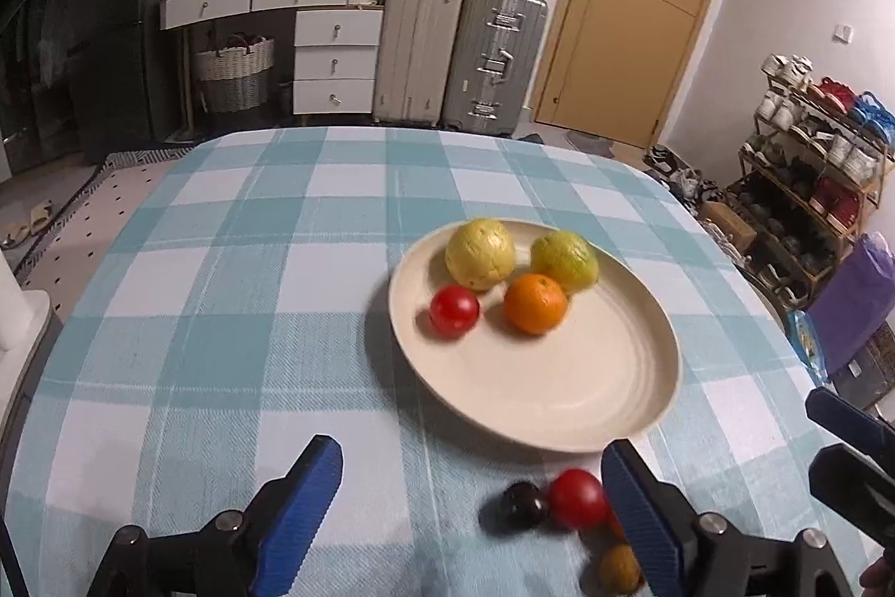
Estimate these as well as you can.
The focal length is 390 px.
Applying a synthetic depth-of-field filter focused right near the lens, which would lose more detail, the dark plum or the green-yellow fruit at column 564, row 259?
the green-yellow fruit

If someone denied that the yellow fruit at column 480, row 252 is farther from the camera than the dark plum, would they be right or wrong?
wrong

